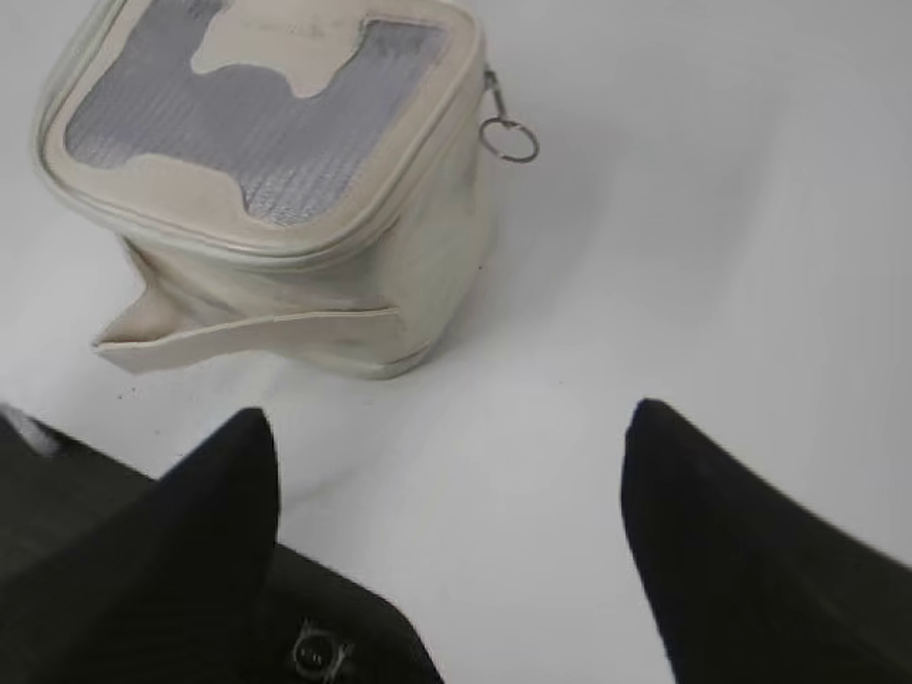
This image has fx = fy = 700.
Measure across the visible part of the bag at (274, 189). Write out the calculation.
Actual span ≈ 18.5 cm
Opposite edges: (53, 189), (488, 189)
Span in the image = 488 - 53 = 435 px
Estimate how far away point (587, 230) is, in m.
0.388
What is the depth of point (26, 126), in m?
0.472
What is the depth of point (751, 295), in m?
0.361
